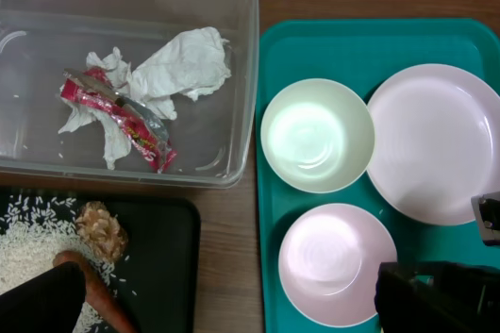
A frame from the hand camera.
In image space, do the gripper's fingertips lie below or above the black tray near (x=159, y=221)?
Below
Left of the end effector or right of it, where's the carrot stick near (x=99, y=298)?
Left
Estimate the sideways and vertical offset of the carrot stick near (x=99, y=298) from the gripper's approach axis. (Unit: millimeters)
Left 136 millimeters and down 184 millimeters
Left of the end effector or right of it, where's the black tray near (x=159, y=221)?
Left
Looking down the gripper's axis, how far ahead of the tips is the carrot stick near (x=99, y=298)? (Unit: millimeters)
153 millimeters
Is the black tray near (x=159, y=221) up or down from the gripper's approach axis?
Down
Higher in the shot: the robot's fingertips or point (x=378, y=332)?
The robot's fingertips
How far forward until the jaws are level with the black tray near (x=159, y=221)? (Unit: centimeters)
21.4 centimeters
